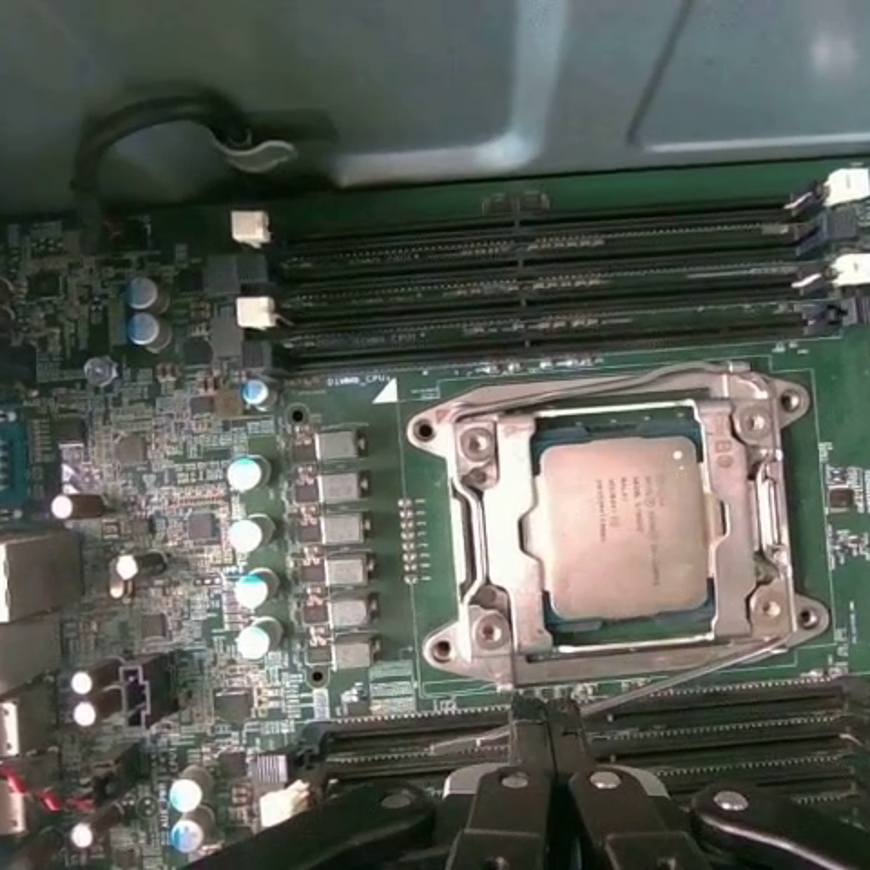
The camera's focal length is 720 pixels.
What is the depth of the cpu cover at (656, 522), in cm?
17.9
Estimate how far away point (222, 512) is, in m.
0.182
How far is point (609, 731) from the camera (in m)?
0.178
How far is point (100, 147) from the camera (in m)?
0.145
